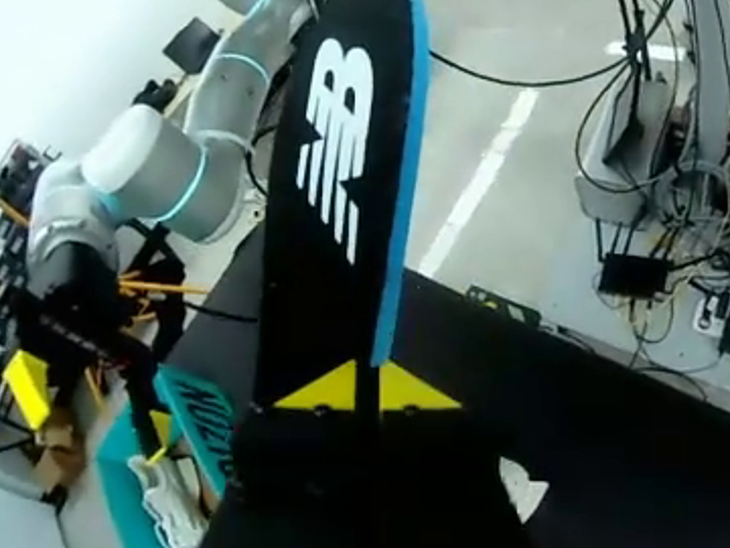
Could you check if point column 676, row 490 is closer to the camera than 800 millimetres?
Answer:
Yep.
Of the two, point column 686, row 453 and point column 556, row 254, which is closest to the camera?
Answer:
Point column 686, row 453.
If you measured straight from point column 451, row 137 to point column 372, row 246 with a ruler, what would you get? Give it in mm.
Answer:
1924 millimetres.
What depth would a depth sensor at the camera report for point column 215, row 433? Give it in mm.
Answer:
625 millimetres.
Distance from camera to point column 451, row 137: does it exceed 4000 millimetres?
Answer:
Nope.
